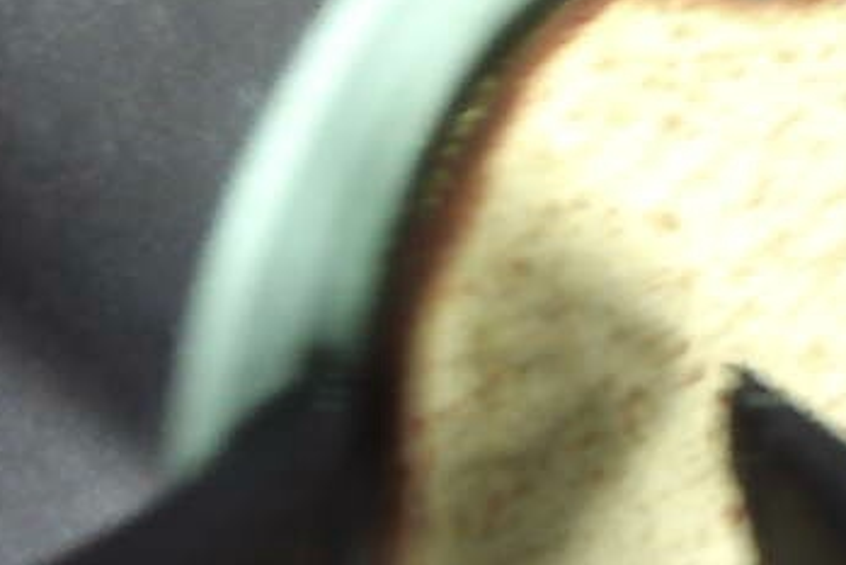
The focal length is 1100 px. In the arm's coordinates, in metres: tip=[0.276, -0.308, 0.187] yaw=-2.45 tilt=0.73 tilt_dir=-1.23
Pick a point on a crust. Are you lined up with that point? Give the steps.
Crust: pixel (425, 238)
Where the gripper would land if lowered straight down: (541, 404)
Offset right in the picture ≈ -0.015 m
Offset up in the picture ≈ 0.019 m
Picture right, in the arm's axes = (cos(yaw), sin(yaw)) = (cos(-2.45), sin(-2.45)) = (-0.770, -0.638)
Picture up, in the arm's axes = (-sin(yaw), cos(yaw)) = (0.638, -0.770)
Move = offset right · picture right + offset up · picture up = -0.015 · (-0.770, -0.638) + 0.019 · (0.638, -0.770) = (0.024, -0.005) m
New position = tip + move = (0.276, -0.308) + (0.024, -0.005) = (0.300, -0.313) m
Distance to move = √(0.024² + (-0.005)²) = 0.025 m
Lined up (within 0.02 m)? 0.025 ≥ 0.02, so no
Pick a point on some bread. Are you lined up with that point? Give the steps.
Bread: pixel (793, 185)
Where the gripper would land if lowered straight down: (541, 404)
Offset right in the picture ≈ 0.035 m
Offset up in the picture ≈ 0.032 m
Picture right, in the arm's axes = (cos(yaw), sin(yaw)) = (cos(-2.45), sin(-2.45)) = (-0.770, -0.638)
Picture up, in the arm's axes = (-sin(yaw), cos(yaw)) = (0.638, -0.770)
Move = offset right · picture right + offset up · picture up = 0.035 · (-0.770, -0.638) + 0.032 · (0.638, -0.770) = (-0.007, -0.047) m
New position = tip + move = (0.276, -0.308) + (-0.007, -0.047) = (0.269, -0.355) m
Distance to move = √((-0.007)² + (-0.047)²) = 0.048 m
Lined up (within 0.02 m)? 0.048 ≥ 0.02, so no
